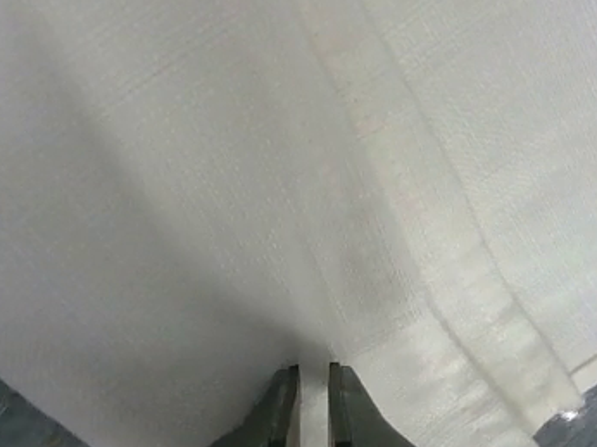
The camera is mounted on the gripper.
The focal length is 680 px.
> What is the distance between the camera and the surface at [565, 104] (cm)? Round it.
Approximately 15 centimetres.
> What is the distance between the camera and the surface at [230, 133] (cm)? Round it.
Approximately 13 centimetres.
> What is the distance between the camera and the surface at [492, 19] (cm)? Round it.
Approximately 14 centimetres.
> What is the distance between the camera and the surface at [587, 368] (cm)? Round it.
Approximately 18 centimetres.
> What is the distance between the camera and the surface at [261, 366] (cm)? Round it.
Approximately 14 centimetres.
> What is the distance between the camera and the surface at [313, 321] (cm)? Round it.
Approximately 14 centimetres.
